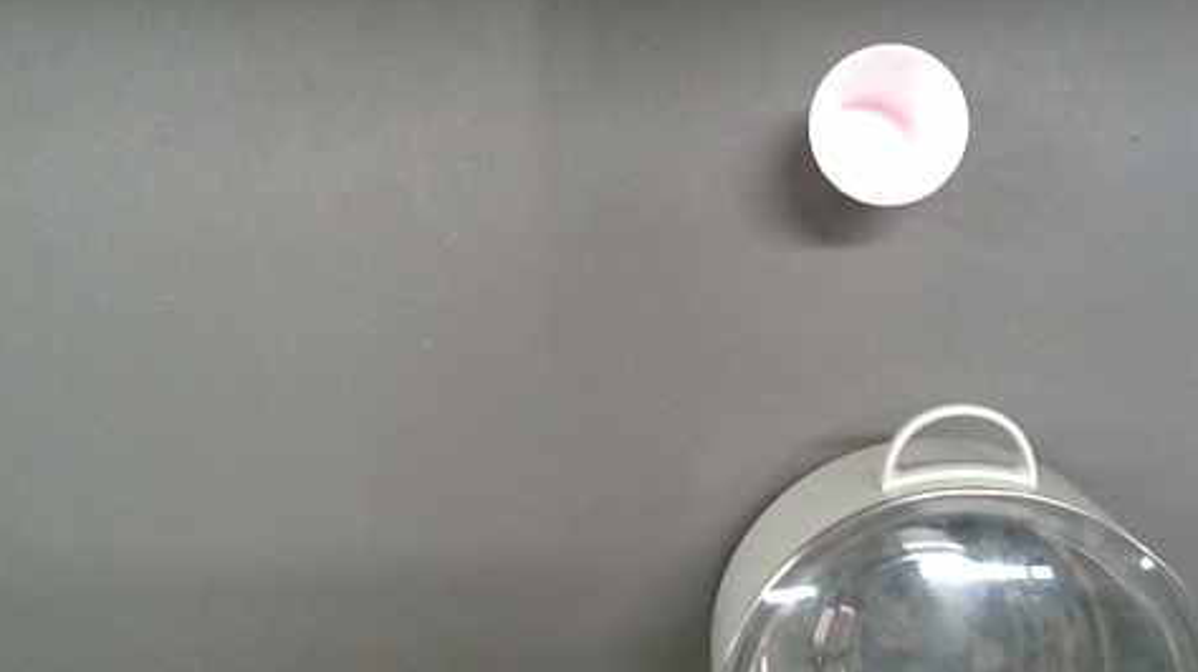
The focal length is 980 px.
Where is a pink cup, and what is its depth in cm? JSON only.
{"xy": [888, 127], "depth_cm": 53.4}
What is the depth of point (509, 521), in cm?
60.1
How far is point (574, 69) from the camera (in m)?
0.566
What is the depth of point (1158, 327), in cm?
55.8
